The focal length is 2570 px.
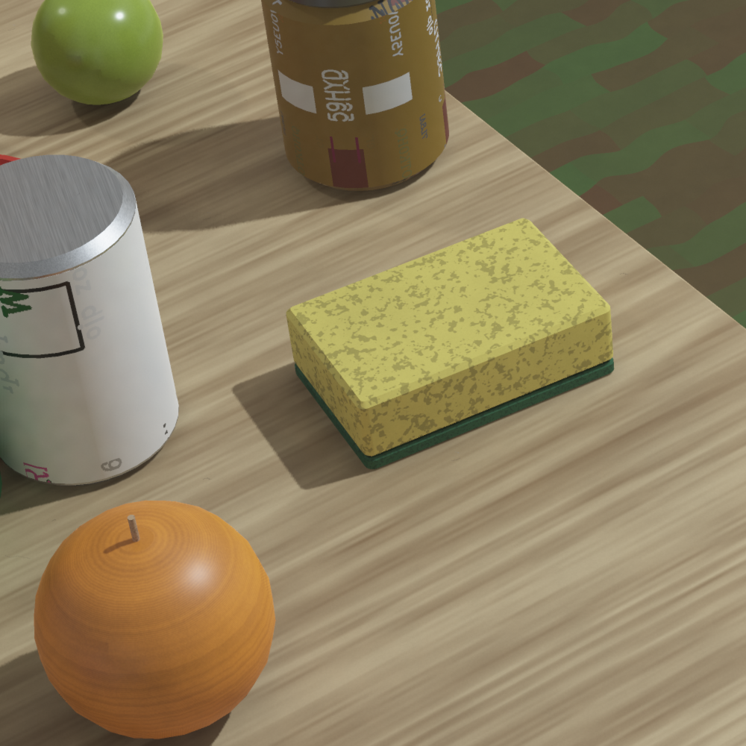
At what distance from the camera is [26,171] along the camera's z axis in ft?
3.169

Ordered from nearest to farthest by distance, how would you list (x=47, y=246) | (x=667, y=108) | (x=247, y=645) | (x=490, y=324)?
(x=247, y=645), (x=47, y=246), (x=490, y=324), (x=667, y=108)

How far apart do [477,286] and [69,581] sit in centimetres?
23.2

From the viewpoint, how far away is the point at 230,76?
120.0 cm

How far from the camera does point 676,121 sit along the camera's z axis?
2.682m

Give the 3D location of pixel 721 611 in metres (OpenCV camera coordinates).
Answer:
(0.123, 0.084, 0.907)

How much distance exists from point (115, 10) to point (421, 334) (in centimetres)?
26.3

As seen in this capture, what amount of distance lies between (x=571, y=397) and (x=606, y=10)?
6.264ft

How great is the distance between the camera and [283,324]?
1055mm

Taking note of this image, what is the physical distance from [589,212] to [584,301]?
10.6 cm

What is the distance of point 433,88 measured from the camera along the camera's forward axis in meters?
1.102

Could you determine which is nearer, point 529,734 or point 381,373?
point 529,734

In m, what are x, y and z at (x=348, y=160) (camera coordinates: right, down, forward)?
(-0.011, -0.091, 1.102)

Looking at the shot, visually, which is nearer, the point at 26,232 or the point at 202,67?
the point at 26,232

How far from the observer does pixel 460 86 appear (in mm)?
2775

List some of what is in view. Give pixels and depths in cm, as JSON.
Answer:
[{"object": "sponge", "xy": [450, 342], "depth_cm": 98.3}]

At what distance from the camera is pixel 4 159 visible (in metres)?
1.127

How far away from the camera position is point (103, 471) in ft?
3.232
